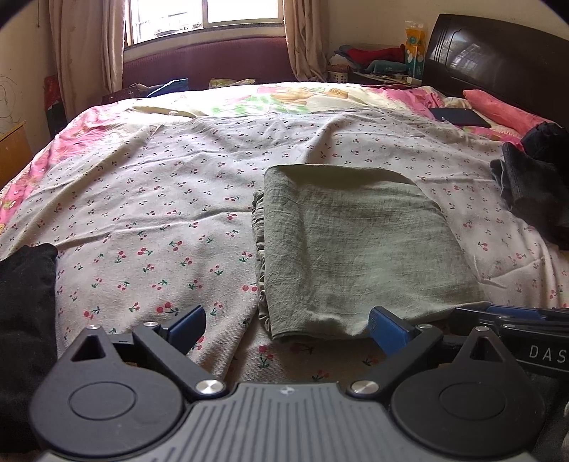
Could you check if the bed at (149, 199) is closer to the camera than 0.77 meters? yes
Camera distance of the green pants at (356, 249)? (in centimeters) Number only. 23.7
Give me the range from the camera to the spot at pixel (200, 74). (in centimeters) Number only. 168.6
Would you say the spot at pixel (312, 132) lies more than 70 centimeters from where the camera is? no
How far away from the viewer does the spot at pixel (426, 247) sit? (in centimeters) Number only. 22.9
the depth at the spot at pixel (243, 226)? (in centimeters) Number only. 29.4
